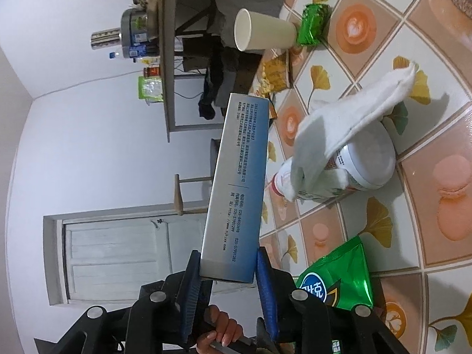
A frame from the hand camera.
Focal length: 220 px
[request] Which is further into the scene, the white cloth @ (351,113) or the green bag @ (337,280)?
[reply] the green bag
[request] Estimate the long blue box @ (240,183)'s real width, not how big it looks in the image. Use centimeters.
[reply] 2.9 centimeters
